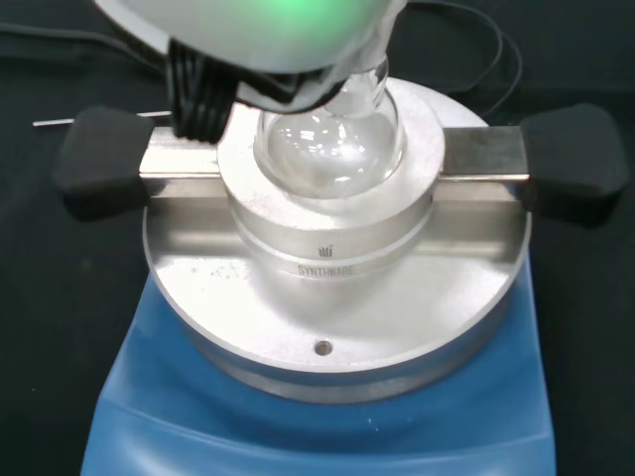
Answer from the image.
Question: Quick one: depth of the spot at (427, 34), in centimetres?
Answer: 43.6 cm.

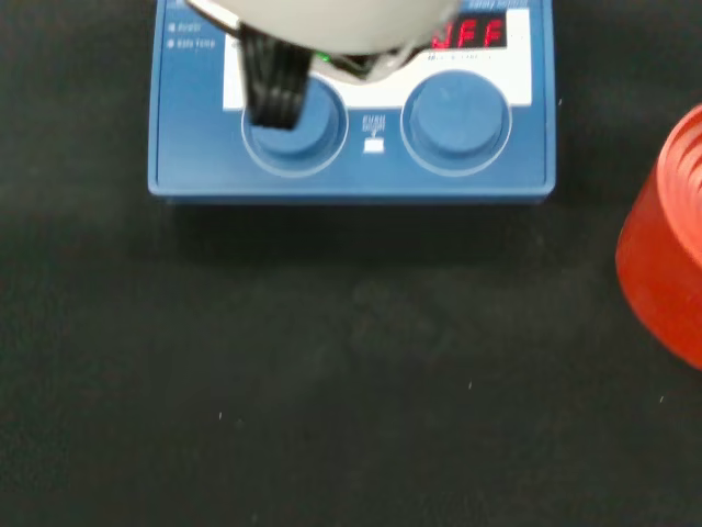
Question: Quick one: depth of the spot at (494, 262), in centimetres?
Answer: 26.8 cm.

